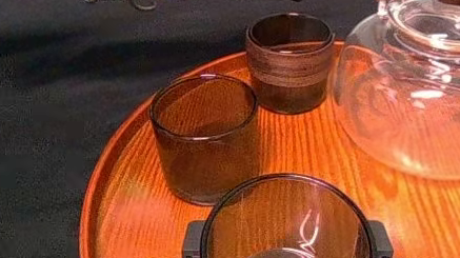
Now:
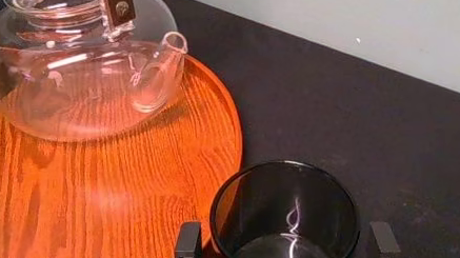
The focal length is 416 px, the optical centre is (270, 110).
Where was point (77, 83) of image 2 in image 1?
[459, 123]
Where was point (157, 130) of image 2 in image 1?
out of view
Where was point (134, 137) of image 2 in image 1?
out of view
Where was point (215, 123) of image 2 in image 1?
out of view
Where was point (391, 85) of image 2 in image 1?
out of view
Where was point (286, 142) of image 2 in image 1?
out of view
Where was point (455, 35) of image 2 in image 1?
out of view
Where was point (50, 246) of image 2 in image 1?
out of view
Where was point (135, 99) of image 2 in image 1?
out of view
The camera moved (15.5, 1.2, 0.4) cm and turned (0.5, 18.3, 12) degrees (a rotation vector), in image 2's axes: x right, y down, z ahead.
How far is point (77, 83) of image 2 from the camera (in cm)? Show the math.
Match in image 1: (459, 123)
Lens distortion: small
With the camera's turn undone = (459, 123) rotated by (-0.5, -18.3, -12) degrees = (315, 102)
Shift in x = 315 − 77 = 238 px
Pixels from centre = 315 − 270 = 45 px
Depth = (focal length × move right − pixels from centre × move ahead) ÷ shift = (416 × 15.5 − 45 × 0.4) ÷ 238 = (6448 − 18) ÷ 238 = 6430 ÷ 238 = 27.0 cm
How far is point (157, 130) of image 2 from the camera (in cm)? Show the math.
Match in image 1: out of view, so can't triangulate
Estimated depth ≈ 31.2 cm
